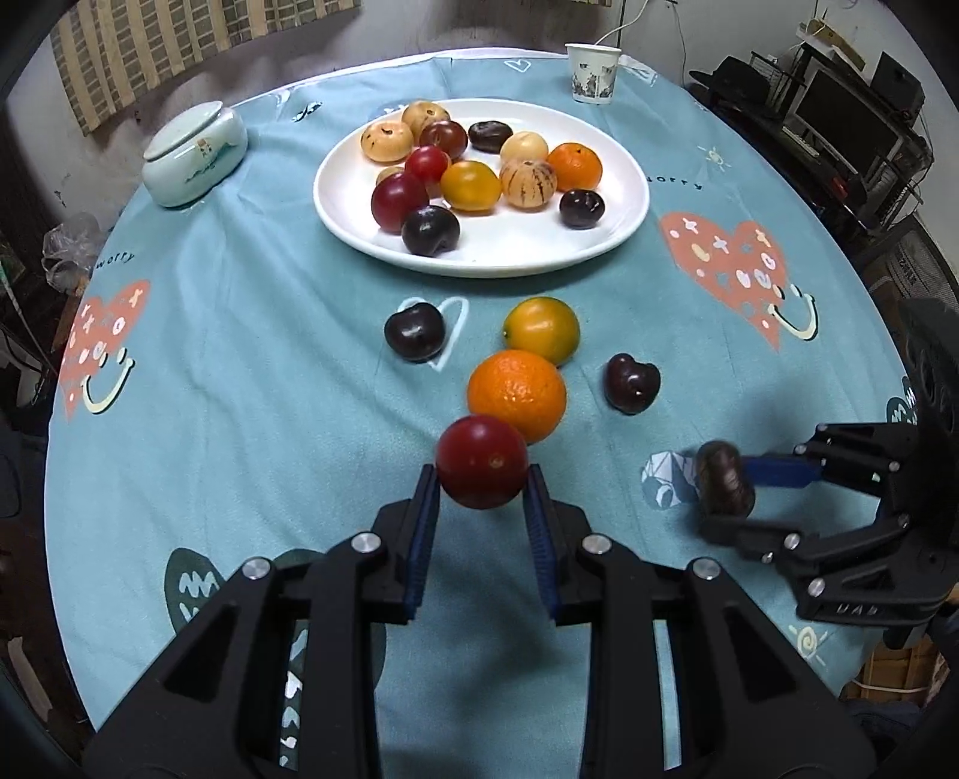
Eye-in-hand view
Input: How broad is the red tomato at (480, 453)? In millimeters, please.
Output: 28
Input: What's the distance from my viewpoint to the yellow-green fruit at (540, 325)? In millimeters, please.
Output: 177
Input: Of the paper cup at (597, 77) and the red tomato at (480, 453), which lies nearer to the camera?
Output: red tomato
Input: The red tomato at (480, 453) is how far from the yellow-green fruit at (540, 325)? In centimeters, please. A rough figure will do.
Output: 9
